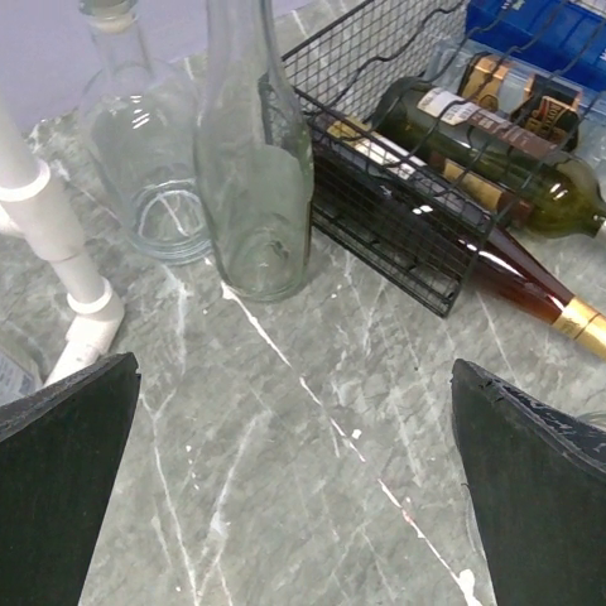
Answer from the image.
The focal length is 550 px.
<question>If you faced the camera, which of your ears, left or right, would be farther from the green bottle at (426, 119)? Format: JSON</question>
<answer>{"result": "right"}</answer>
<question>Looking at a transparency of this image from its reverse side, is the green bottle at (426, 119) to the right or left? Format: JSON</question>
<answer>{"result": "left"}</answer>
